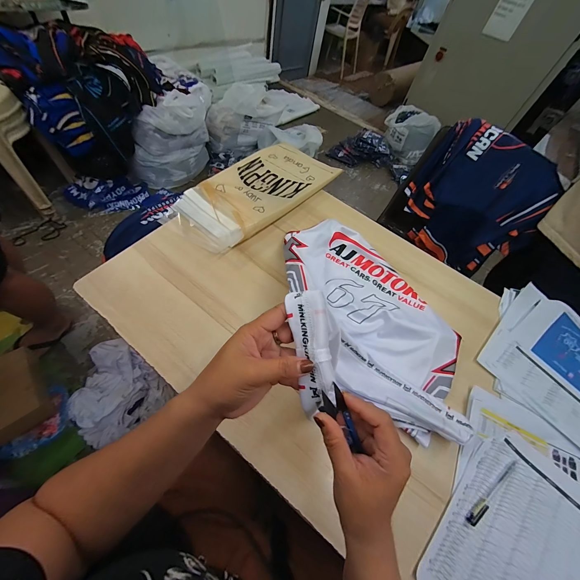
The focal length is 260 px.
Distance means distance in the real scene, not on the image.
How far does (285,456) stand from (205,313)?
11.29 inches

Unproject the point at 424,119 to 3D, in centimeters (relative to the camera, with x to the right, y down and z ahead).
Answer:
(110.7, -140.5, 212.6)

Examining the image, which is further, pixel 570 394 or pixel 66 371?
pixel 66 371

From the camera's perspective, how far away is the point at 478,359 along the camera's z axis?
1.685 ft

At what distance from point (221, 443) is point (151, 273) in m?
0.36

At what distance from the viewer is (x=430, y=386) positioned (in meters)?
0.48

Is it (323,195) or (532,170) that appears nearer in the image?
(323,195)

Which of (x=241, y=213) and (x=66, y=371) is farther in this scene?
(x=66, y=371)

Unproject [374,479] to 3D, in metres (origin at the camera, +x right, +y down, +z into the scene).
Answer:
(0.070, 0.157, 0.215)

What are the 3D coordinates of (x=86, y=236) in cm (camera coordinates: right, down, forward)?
(-107.4, -27.9, 136.1)

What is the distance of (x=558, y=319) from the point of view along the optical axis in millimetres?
576

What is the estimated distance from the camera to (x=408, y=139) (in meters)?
2.21

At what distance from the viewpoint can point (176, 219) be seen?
612mm

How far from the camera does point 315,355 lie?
0.23 m

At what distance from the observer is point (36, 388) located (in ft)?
2.62

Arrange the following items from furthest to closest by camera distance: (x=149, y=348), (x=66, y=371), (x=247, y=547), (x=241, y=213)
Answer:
(x=66, y=371), (x=241, y=213), (x=149, y=348), (x=247, y=547)

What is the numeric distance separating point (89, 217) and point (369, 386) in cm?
167.0

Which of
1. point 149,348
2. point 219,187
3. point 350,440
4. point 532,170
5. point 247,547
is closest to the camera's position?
point 350,440

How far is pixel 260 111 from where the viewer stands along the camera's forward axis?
172.3cm

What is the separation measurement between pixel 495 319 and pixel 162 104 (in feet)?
5.76

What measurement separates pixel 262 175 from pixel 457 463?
734mm

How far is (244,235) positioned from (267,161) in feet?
0.96

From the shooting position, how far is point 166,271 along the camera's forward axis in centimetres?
54.0
